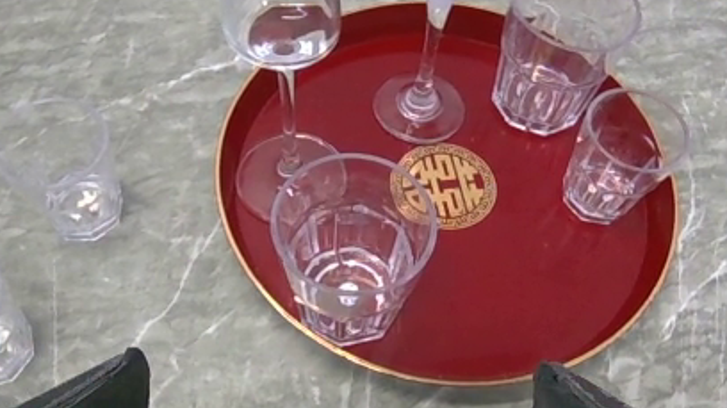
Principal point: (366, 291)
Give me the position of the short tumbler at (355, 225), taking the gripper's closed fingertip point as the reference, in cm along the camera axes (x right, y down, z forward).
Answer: [-0.1, -5.7, 26.9]
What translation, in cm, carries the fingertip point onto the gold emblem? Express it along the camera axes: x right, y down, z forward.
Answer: [6.5, -9.7, 32.9]
